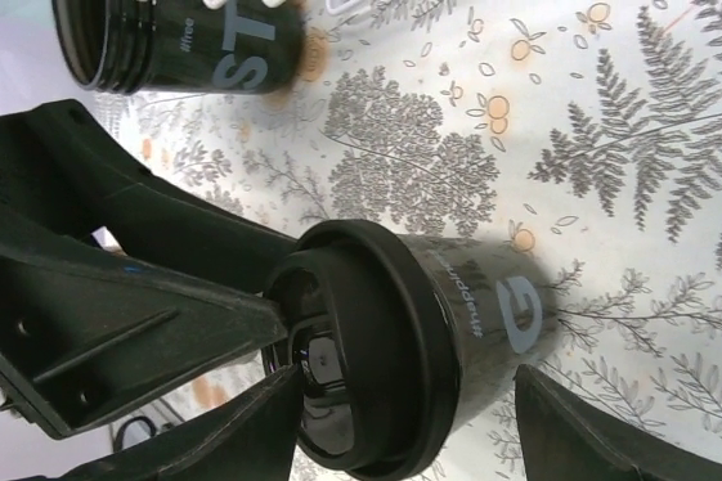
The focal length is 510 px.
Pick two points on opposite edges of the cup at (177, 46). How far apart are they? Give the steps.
True size: about 12.6 cm
Endpoints: (62, 46), (301, 46)
Size in pixels = 301 - 62 = 239 px
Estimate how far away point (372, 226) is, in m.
0.16
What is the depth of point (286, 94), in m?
0.33
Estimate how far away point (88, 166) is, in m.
0.20
